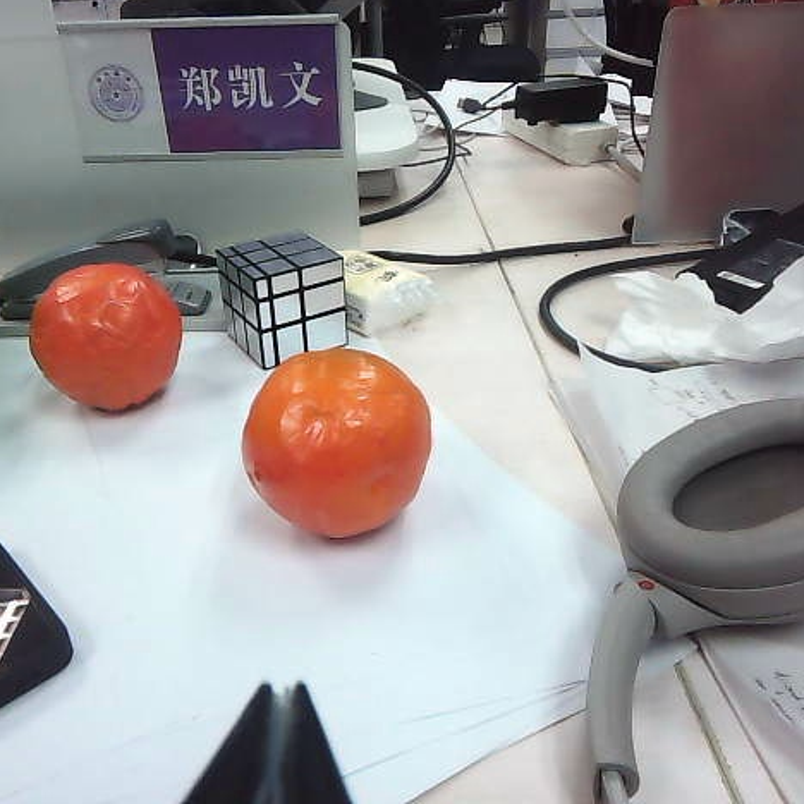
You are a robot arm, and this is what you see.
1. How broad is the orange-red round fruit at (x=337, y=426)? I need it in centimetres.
Something like 7.2 centimetres.
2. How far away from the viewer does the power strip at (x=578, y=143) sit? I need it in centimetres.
Looks like 78.0 centimetres.
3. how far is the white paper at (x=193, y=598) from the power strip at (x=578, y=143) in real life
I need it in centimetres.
I get 64.5 centimetres.
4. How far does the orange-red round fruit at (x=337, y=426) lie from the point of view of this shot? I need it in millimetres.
Its depth is about 288 millimetres.
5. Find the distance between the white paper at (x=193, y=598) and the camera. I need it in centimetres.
Looks like 30.3 centimetres.
